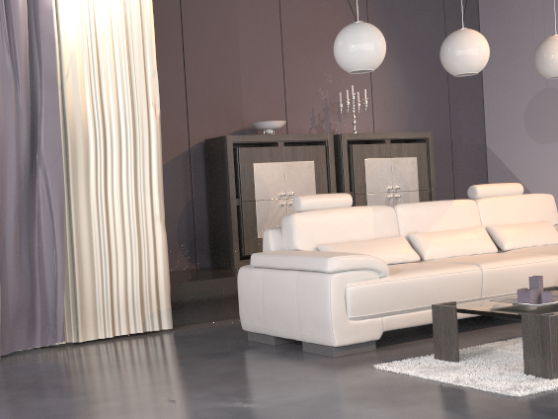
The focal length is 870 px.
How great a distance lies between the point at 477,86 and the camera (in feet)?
30.1

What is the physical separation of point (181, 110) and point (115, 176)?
1.71 m

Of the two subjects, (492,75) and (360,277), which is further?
(492,75)

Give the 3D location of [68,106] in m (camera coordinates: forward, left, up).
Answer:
(5.46, 1.33, 0.65)

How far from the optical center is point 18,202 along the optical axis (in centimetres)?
514

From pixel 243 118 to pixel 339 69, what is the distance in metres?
1.16

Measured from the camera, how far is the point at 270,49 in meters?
7.74

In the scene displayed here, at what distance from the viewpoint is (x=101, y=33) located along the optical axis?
18.4 feet

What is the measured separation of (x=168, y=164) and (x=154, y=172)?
1.35 m

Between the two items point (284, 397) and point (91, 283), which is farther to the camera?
point (91, 283)

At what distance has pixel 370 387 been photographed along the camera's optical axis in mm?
3840

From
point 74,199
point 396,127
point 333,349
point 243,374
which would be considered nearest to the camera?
point 243,374

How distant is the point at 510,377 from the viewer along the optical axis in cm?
385

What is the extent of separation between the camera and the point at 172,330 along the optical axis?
19.2ft

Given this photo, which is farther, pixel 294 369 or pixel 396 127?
pixel 396 127

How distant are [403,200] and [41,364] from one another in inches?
163

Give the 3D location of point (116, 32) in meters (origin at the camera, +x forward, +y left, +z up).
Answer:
(5.67, 1.06, 1.16)

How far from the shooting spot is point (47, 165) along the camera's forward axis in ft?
17.2

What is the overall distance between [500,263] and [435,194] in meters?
3.06

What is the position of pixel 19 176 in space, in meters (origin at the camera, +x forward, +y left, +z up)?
(5.18, 1.56, 0.20)

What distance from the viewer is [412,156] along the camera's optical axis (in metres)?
8.09

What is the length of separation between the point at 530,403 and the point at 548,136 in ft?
18.3

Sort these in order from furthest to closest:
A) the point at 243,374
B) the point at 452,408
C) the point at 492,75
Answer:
the point at 492,75, the point at 243,374, the point at 452,408
